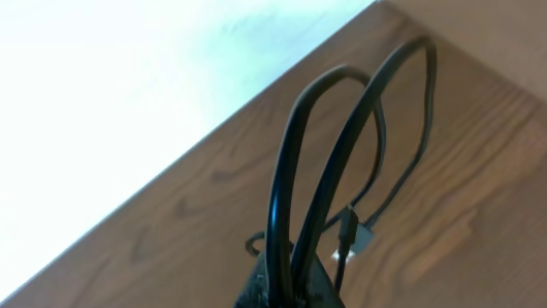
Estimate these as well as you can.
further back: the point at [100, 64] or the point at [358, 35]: the point at [358, 35]
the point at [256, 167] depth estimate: 49.8 centimeters
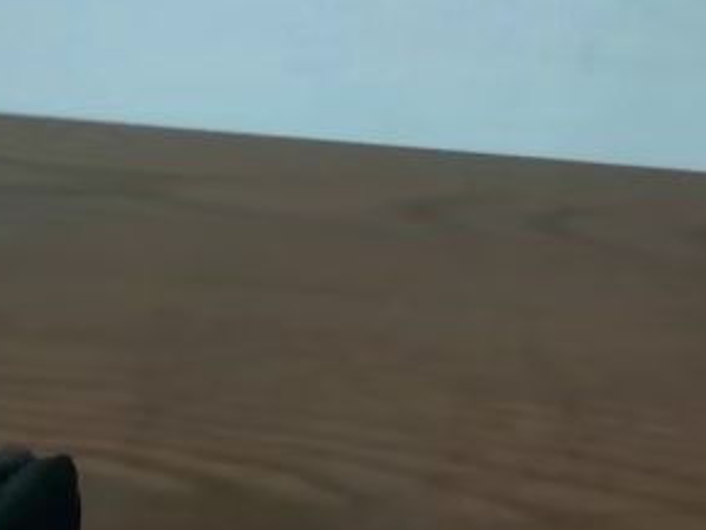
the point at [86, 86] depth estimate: 63.2 centimeters
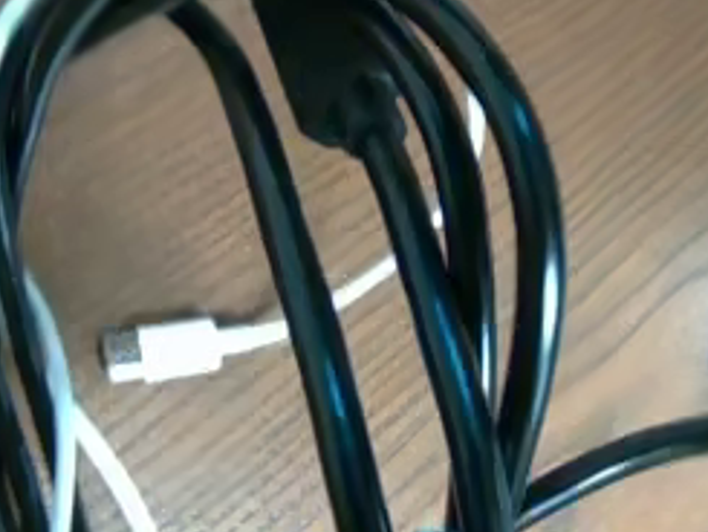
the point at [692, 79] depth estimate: 31.2 centimeters
